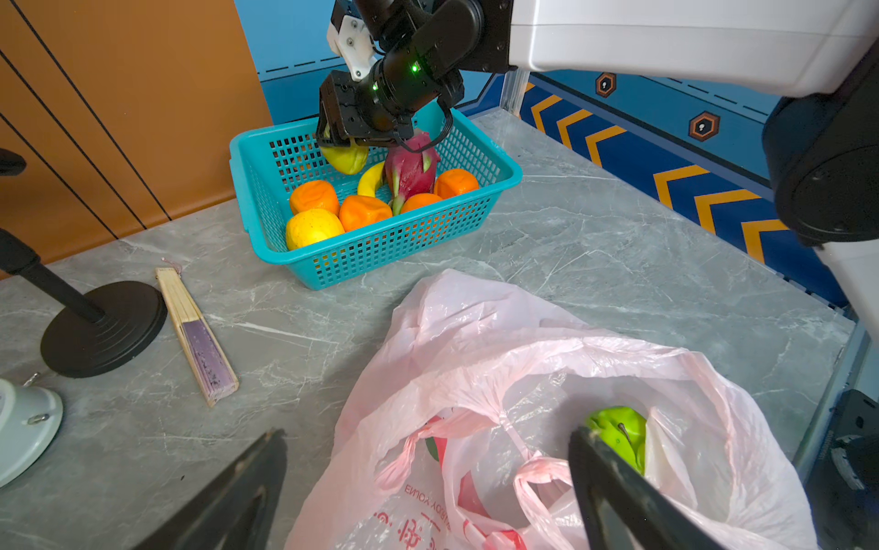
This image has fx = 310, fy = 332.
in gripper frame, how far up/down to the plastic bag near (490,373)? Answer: down 0.048 metres
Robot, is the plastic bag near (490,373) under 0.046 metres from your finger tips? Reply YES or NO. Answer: NO
